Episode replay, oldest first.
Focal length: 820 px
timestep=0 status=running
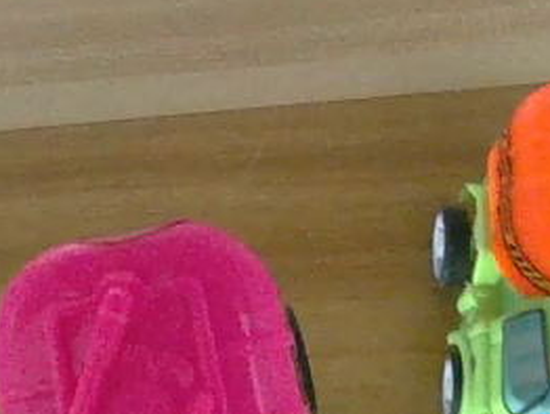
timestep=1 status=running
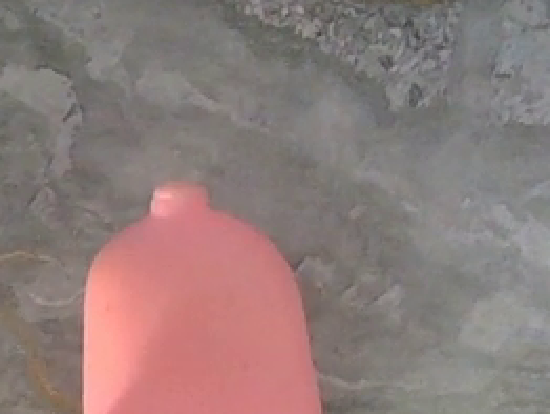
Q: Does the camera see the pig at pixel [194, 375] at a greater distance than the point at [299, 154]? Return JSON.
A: {"value": false}
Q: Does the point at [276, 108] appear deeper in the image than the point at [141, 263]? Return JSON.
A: {"value": true}
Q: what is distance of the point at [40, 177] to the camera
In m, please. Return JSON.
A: {"value_m": 0.124}
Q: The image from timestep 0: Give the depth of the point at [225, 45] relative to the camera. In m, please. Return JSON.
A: {"value_m": 0.161}
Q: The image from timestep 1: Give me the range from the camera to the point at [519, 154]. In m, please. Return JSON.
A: {"value_m": 0.126}
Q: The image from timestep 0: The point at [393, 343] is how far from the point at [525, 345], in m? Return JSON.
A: {"value_m": 0.030}
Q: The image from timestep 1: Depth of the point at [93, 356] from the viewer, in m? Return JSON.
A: {"value_m": 0.101}
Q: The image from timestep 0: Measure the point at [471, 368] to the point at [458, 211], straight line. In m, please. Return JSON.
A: {"value_m": 0.027}
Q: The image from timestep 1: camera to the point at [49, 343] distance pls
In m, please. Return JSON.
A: {"value_m": 0.121}
